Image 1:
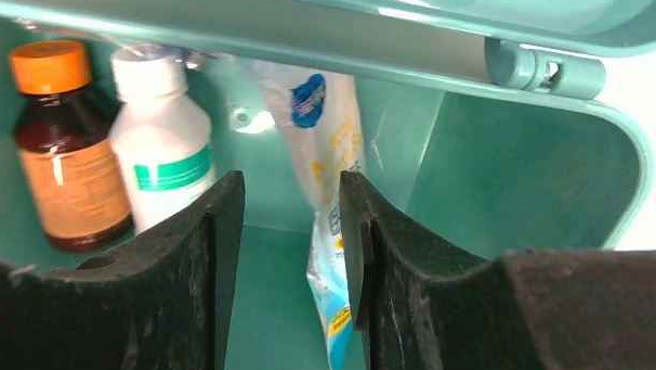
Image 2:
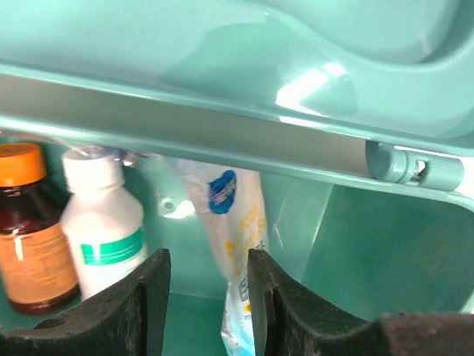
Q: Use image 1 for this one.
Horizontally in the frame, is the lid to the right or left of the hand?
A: left
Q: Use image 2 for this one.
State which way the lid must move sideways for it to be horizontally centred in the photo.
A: right
